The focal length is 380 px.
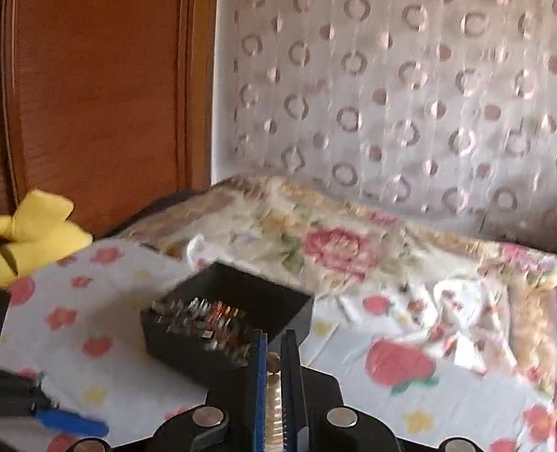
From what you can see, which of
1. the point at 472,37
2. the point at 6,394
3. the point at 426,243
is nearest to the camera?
the point at 6,394

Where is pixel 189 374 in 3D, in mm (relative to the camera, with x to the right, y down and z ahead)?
(-85, 141, 336)

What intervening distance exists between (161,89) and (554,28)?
188.8cm

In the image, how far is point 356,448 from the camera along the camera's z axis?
66 millimetres

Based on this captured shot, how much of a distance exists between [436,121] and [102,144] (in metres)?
1.614

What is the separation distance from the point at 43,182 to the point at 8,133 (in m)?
0.187

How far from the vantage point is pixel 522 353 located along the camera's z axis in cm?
73.7

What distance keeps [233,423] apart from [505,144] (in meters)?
2.084

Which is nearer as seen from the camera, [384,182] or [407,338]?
[407,338]

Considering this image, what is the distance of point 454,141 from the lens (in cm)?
184.0

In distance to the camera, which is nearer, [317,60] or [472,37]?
[472,37]

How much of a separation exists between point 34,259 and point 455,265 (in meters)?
1.182

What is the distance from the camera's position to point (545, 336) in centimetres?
79.2

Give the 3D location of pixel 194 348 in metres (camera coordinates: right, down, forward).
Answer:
(-0.073, 0.106, 0.314)

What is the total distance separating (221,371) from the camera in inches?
12.07

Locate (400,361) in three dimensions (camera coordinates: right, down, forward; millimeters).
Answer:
(132, 145, 376)

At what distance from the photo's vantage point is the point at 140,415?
0.294 meters

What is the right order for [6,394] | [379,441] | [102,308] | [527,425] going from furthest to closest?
[102,308]
[527,425]
[6,394]
[379,441]

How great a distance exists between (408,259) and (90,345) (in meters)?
0.990

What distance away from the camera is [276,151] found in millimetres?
2331

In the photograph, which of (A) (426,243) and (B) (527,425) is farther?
(A) (426,243)

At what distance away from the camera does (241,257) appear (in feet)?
3.563

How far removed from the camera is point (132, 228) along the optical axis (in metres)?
1.130
